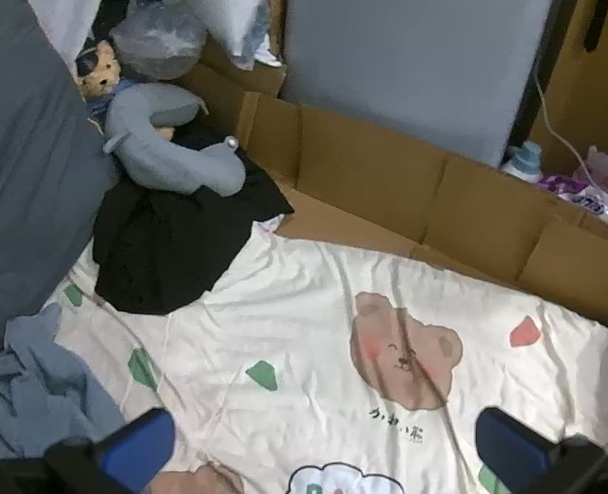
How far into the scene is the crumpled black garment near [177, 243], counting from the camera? 0.704 m
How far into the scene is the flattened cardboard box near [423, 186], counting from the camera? 0.802 m
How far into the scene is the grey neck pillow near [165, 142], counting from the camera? 0.716 m
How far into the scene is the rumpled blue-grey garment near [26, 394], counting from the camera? 0.477 m
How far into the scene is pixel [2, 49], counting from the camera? 0.514 m
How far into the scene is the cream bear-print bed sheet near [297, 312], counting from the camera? 0.711 m
